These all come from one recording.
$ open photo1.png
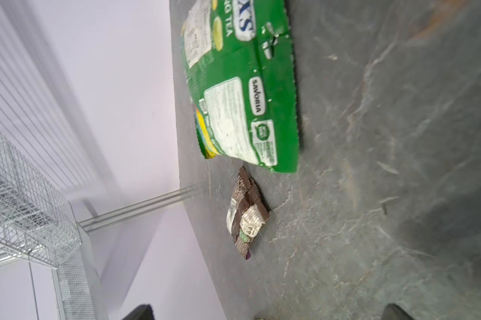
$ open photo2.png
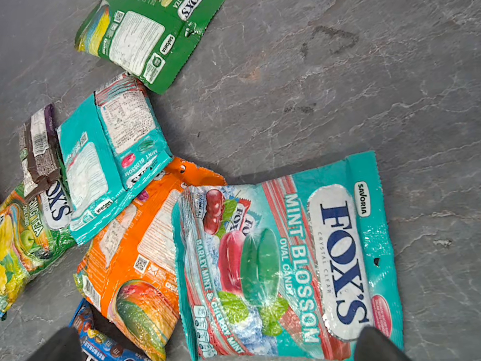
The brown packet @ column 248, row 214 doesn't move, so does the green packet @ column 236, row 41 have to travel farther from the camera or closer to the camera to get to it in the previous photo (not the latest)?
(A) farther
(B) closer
A
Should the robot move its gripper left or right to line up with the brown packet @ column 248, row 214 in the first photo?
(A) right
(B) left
B
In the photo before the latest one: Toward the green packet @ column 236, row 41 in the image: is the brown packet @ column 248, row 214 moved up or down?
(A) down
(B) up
B
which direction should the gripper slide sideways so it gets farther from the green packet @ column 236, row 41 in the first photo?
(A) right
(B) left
A
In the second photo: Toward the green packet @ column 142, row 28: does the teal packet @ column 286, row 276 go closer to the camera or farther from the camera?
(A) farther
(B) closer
A
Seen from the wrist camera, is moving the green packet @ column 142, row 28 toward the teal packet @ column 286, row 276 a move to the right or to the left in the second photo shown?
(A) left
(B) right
B
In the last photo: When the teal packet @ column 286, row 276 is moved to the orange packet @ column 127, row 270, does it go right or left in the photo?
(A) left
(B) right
A
